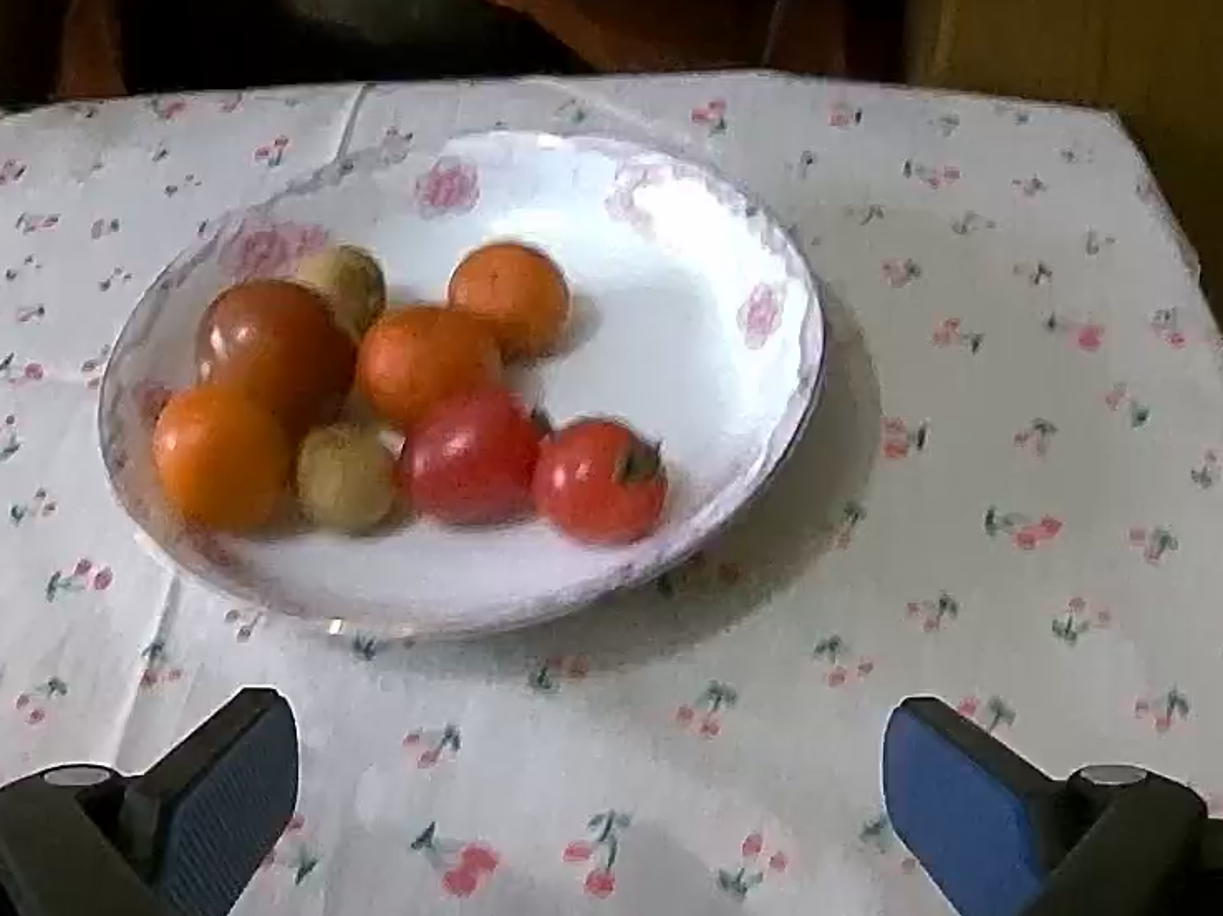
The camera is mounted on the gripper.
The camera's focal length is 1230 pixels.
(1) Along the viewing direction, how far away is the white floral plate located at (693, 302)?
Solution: 12.9 inches
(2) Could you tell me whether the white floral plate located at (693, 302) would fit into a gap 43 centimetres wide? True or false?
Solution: true
